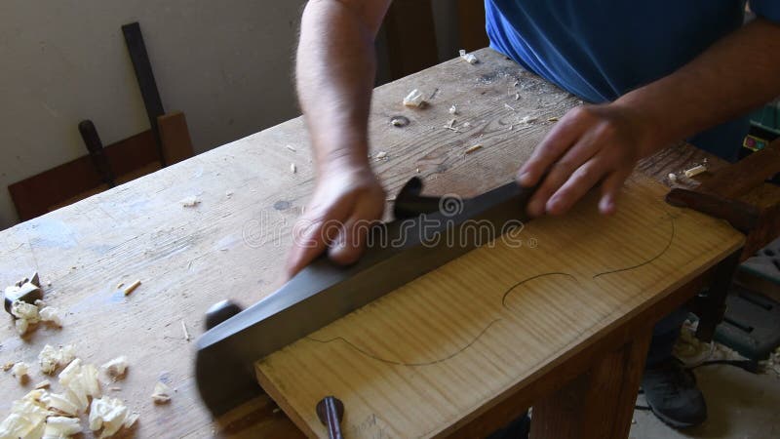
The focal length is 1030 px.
Please report the distance between the lens and the shoe at (674, 394). Use metres. No need to be exact.
=> Approx. 2.6 m
